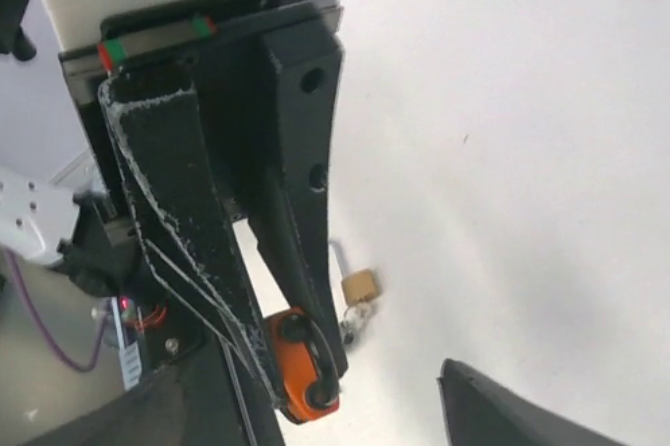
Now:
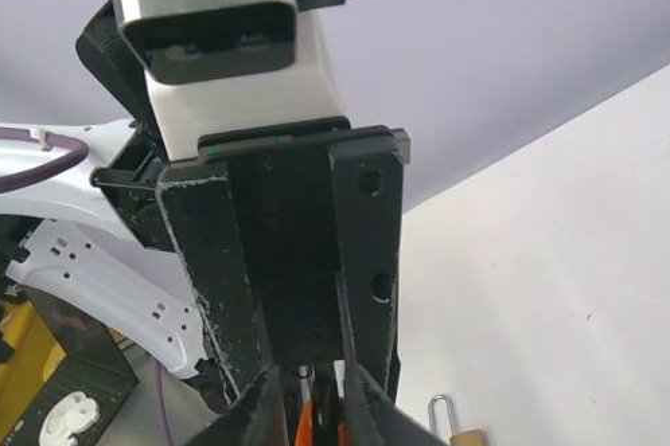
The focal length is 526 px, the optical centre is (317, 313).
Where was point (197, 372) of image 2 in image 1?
[60, 256]
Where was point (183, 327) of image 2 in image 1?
[32, 205]
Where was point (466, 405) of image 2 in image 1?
[353, 246]
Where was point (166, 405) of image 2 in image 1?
[42, 298]
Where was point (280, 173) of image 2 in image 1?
moved
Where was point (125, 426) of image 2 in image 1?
[5, 328]
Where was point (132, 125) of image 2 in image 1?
out of view
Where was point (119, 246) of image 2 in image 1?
out of view
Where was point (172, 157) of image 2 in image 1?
moved
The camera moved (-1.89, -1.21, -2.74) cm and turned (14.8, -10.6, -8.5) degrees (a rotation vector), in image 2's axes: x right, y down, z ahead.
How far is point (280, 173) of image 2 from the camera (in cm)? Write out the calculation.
Same point in image 1: it moved, so can't triangulate
Estimated depth ≈ 15.5 cm
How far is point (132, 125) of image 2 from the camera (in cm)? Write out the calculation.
Same point in image 1: out of view, so can't triangulate
Estimated depth ≈ 31.3 cm
